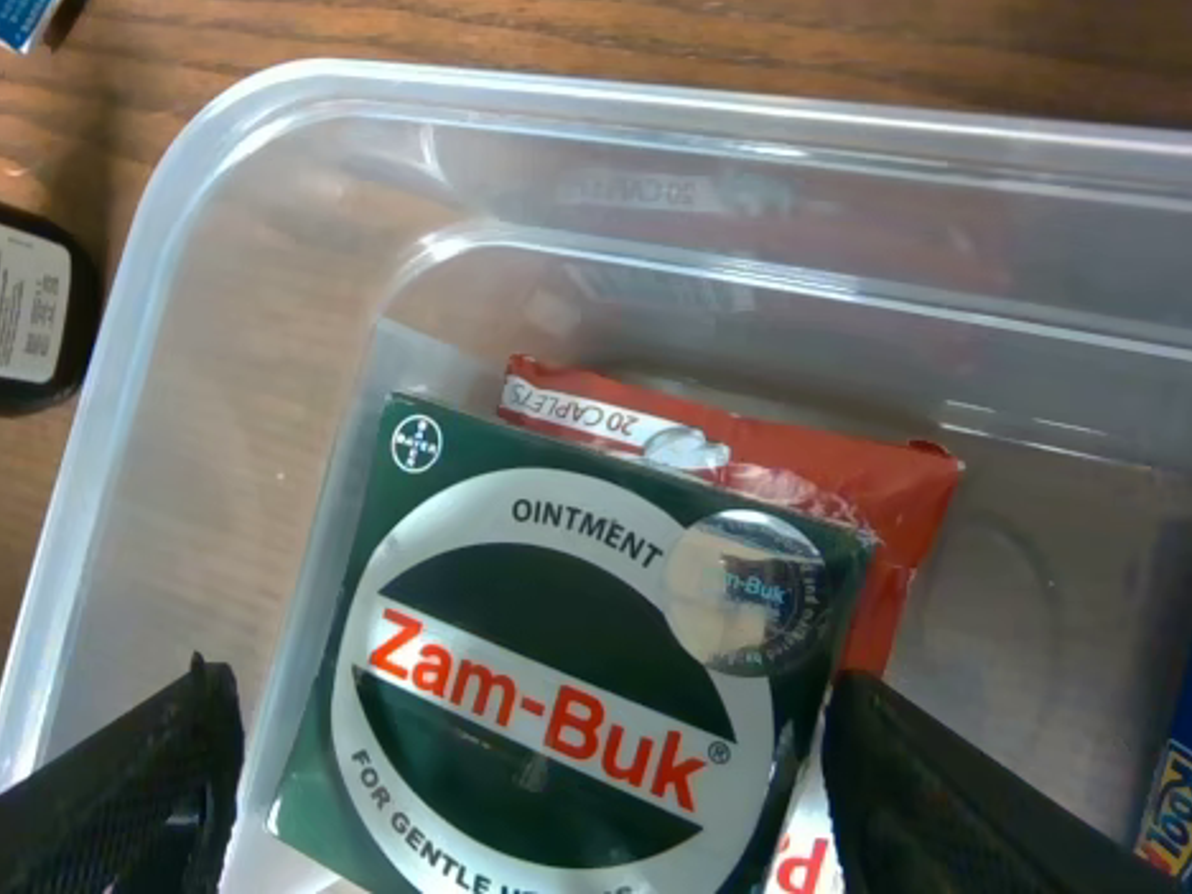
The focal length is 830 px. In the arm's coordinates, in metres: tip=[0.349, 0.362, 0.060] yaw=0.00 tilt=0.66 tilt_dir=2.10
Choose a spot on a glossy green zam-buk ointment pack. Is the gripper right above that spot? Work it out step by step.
Glossy green zam-buk ointment pack: at (566, 691)
Going straight down, the gripper lands at: (536, 731)
Offset right in the image ≈ 0.003 m
Offset up in the image ≈ 0.005 m
Image right, in the arm's axes = (cos(yaw), sin(yaw)) = (cos(0.00), sin(0.00)) = (1.000, 0.000)
Image up, in the arm's axes = (-sin(yaw), cos(yaw)) = (0.000, 1.000)
Move = offset right × image right + offset up × image up = 0.003 × (1.000, 0.000) + 0.005 × (0.000, 1.000) = (0.003, 0.005) m
New position = tip + move = (0.349, 0.362) + (0.003, 0.005) = (0.352, 0.367) m
Length of the move = √(0.003² + 0.005²) = 0.006 m
Lined up (within 0.02 m)? 0.006 < 0.02, so yes
